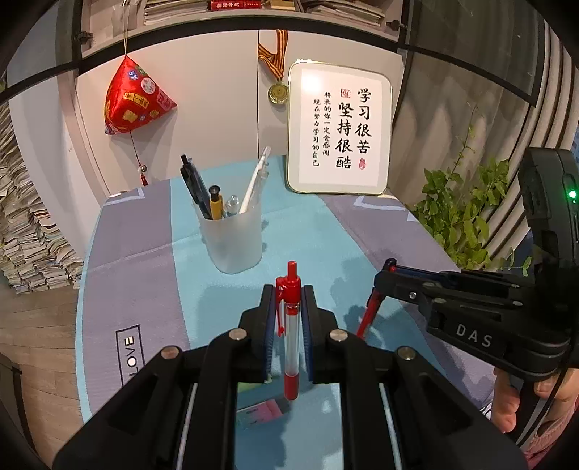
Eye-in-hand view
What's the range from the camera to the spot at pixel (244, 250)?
approx. 24.9 cm
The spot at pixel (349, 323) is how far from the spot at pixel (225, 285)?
approx. 15.3 cm
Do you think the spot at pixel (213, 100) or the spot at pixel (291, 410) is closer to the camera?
the spot at pixel (291, 410)
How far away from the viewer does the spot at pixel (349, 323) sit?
approx. 23.3 cm
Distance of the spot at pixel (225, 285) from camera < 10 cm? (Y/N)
N
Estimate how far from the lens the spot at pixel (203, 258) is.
approx. 28.3 cm
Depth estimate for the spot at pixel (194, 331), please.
approx. 21.4 cm
